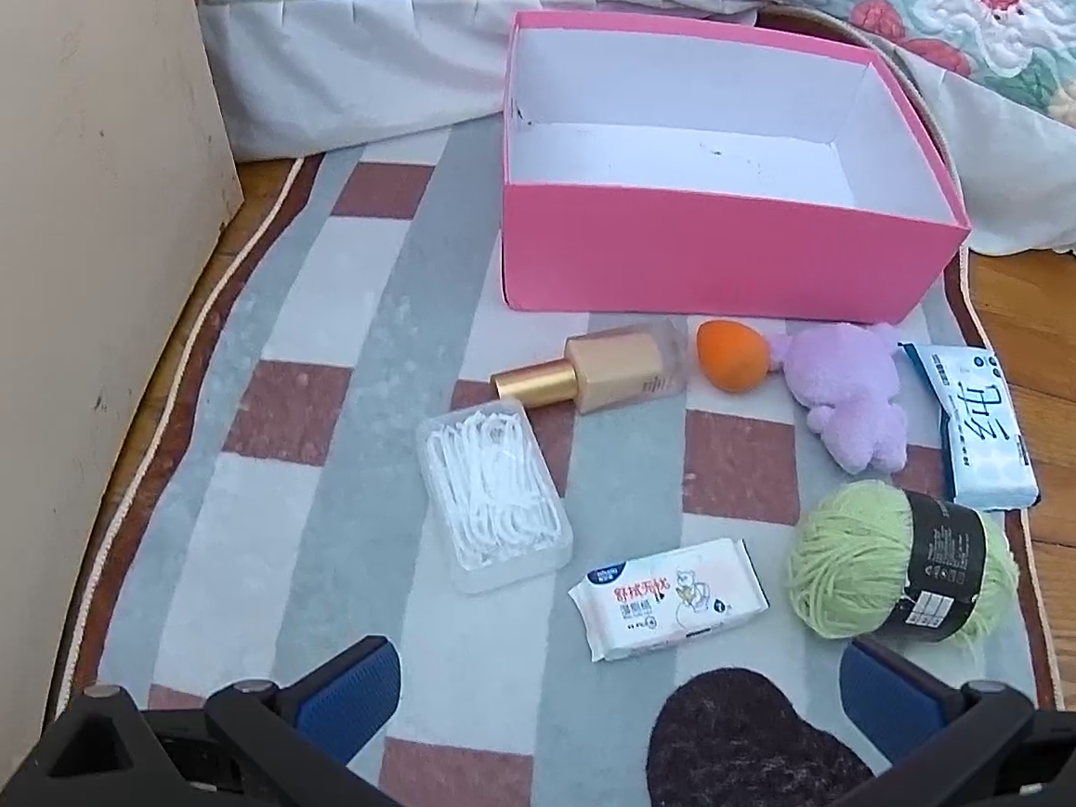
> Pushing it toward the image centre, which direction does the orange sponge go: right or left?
left
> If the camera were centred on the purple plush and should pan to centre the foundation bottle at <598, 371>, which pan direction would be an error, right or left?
right
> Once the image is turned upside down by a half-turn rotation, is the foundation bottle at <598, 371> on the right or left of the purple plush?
right
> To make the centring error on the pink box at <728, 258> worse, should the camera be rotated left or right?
left
